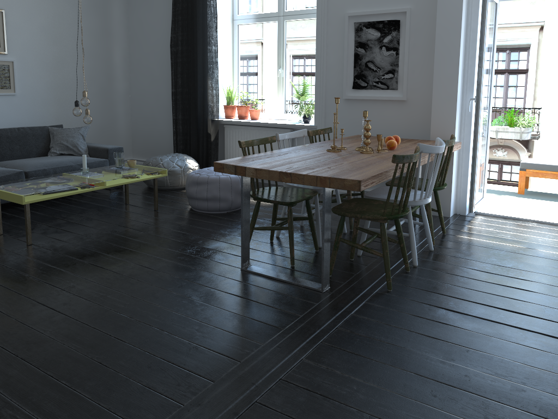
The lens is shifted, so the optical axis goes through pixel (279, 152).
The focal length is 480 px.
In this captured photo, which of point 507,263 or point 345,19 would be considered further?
point 345,19

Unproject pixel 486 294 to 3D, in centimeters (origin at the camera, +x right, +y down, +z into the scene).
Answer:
(122, 84, 282)

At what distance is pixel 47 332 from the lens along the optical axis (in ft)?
7.67

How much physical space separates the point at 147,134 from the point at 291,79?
7.63 feet

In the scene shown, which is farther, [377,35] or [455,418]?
[377,35]

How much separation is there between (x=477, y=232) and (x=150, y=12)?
504 centimetres

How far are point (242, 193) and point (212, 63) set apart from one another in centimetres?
318

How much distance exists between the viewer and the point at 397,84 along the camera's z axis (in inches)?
189

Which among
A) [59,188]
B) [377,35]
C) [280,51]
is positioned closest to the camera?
[377,35]

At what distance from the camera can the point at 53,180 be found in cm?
1037

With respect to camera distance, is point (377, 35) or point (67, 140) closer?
point (377, 35)

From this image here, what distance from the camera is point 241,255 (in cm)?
314

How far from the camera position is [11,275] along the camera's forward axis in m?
3.03

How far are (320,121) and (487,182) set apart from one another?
8.66 m

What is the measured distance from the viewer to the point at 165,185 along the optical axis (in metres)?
5.49

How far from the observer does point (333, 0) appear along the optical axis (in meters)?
5.10

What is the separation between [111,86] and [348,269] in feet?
16.0

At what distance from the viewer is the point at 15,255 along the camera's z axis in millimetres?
3380

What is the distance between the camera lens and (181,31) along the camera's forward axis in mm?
6154

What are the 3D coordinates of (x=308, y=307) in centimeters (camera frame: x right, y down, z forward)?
(16, 85, 263)

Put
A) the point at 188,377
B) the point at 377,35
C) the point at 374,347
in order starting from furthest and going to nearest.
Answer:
the point at 377,35, the point at 374,347, the point at 188,377

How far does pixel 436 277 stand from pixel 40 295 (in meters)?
2.40

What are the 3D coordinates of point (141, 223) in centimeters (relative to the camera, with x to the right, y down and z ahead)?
(-120, 62, 420)
